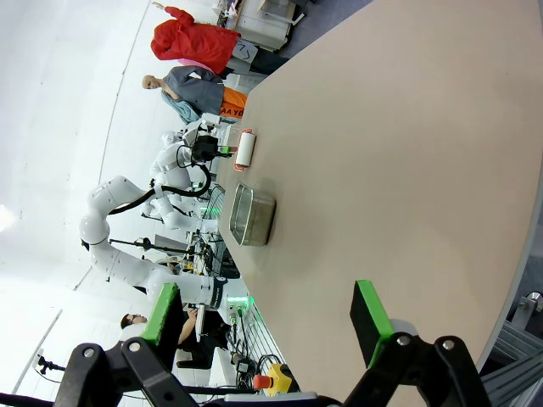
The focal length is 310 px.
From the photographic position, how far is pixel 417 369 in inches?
3.60

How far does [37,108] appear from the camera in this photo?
3.415 metres

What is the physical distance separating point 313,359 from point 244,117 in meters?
0.985

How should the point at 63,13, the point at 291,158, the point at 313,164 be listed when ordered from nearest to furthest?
the point at 313,164
the point at 291,158
the point at 63,13

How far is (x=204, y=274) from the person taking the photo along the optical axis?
2.381 metres

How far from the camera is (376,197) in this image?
337 millimetres

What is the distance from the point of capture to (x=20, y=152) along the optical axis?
11.311ft

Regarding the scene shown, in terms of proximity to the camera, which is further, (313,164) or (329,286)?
(313,164)

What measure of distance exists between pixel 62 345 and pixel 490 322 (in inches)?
155.02

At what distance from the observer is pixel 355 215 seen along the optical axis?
0.370 metres

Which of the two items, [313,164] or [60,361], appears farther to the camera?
[60,361]

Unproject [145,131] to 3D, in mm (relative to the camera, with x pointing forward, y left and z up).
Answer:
(4083, 1827, 1123)

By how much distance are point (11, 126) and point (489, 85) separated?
5.270 meters

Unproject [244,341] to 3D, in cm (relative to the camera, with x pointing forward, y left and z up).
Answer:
(111.4, 10.7, -50.8)

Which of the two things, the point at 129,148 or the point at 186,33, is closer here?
the point at 186,33

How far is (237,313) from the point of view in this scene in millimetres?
1118

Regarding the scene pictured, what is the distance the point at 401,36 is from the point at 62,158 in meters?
4.732

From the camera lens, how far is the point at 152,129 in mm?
4102

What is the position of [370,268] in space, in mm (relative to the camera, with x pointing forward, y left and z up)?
(323, -108, -64)

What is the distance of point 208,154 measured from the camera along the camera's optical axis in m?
1.056

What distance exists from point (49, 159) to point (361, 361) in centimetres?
484.8

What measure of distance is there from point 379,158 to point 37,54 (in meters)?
5.165

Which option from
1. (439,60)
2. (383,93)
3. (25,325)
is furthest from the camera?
(25,325)
